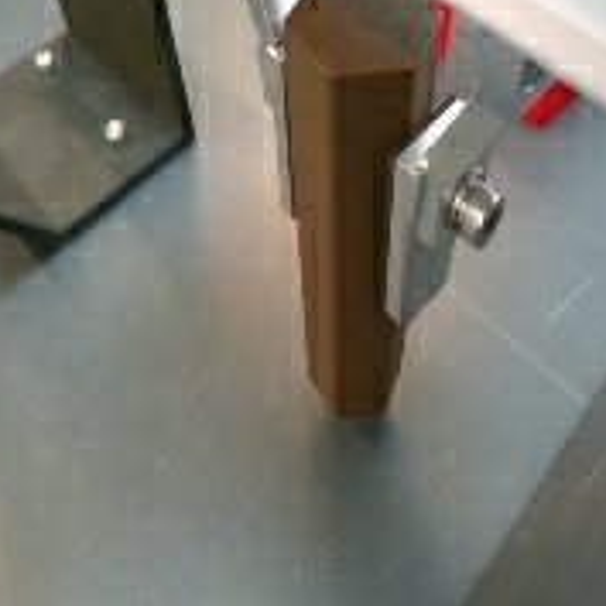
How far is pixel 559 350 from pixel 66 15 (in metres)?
0.301

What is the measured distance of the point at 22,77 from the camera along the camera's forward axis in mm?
317

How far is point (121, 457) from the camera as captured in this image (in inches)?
7.79

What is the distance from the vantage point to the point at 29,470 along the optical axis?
199 millimetres

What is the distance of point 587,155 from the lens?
0.831ft

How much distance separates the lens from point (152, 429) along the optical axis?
0.664ft

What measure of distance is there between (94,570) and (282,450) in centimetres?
6.9

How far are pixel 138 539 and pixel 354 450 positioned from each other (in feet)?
0.254

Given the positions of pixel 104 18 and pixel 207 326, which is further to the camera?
pixel 104 18

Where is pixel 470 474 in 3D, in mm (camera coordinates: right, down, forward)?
(58, 45, 180)

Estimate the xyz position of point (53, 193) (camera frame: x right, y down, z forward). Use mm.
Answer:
(-119, -39, 264)

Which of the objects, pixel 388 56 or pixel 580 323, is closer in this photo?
pixel 388 56

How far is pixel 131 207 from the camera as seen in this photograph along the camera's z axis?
264 millimetres

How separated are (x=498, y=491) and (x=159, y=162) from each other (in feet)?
0.645

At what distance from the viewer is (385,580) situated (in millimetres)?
166

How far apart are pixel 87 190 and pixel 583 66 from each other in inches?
9.43

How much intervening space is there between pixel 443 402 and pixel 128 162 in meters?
0.176

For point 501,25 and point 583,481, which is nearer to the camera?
point 501,25

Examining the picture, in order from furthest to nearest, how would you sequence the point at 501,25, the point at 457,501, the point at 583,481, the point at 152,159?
the point at 152,159 → the point at 457,501 → the point at 583,481 → the point at 501,25

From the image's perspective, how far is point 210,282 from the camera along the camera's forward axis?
236 mm

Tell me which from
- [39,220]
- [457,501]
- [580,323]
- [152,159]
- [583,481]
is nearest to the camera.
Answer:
[583,481]

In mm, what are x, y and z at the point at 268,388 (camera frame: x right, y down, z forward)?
(-13, 25, 206)

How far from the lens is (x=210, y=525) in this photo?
7.14 inches
